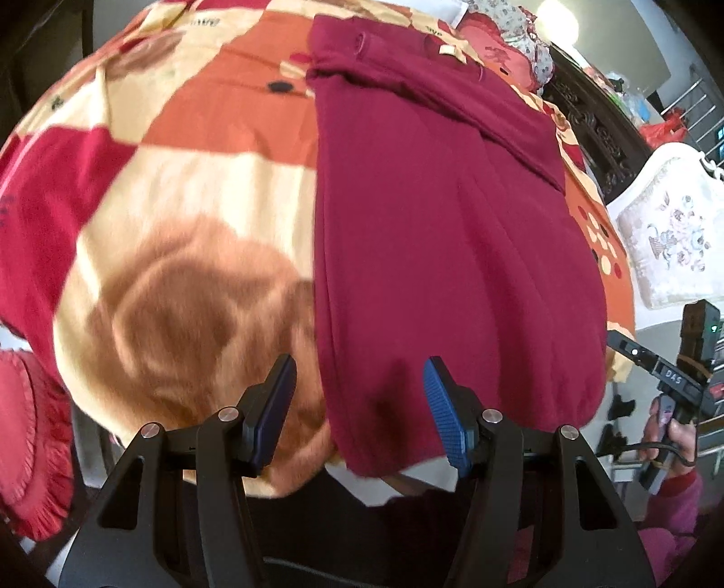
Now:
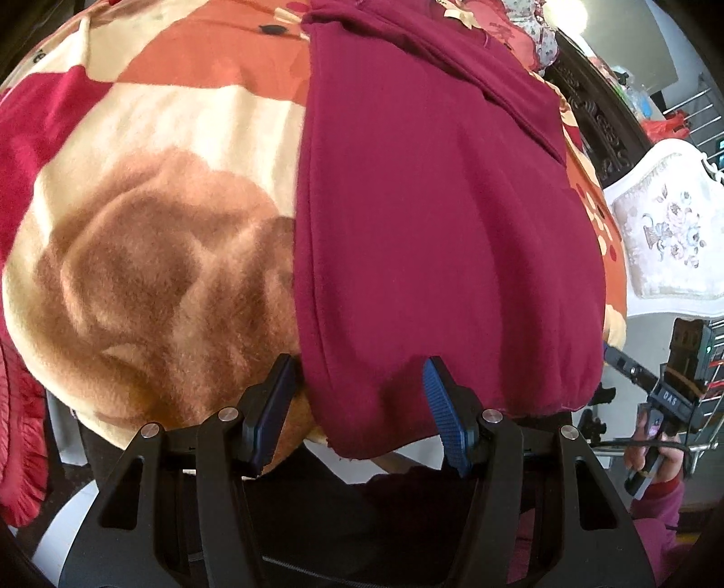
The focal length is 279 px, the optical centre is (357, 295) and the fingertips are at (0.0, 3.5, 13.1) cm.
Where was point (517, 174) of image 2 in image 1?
[513, 213]
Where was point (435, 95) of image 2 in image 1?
[432, 143]
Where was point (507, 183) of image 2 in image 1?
[500, 228]
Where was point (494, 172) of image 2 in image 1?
[489, 221]
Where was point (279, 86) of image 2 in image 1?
[291, 150]
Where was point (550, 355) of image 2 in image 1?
[544, 383]
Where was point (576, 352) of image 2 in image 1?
[575, 376]
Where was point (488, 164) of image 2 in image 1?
[483, 214]
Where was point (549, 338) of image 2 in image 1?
[543, 368]
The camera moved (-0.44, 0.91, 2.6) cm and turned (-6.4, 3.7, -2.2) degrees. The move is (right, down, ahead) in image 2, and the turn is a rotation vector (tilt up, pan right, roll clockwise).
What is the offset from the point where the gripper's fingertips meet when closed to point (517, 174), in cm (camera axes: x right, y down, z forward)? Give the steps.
Same point in image 1: (513, 213)
Lens distortion: too large to triangulate
Depth ≈ 20.2 cm
Right of the camera ≈ 14.2 cm
Down from the camera ≈ -10.8 cm
From the fingertips = (right, down, depth) - fingertips = (14.2, -10.8, 20.2) - (0.0, 3.5, 13.1) = (14.2, -14.3, 7.1) cm
Between the fingers? no
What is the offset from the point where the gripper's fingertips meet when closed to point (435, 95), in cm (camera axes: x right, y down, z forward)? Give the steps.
Same point in image 1: (432, 143)
Lens distortion: too large to triangulate
Depth ≈ 17.8 cm
Right of the camera ≈ 6.3 cm
Down from the camera ≈ -16.3 cm
From the fingertips = (right, down, depth) - fingertips = (6.3, -16.3, 17.8) - (0.0, 3.5, 13.1) = (6.3, -19.8, 4.7) cm
Between the fingers? no
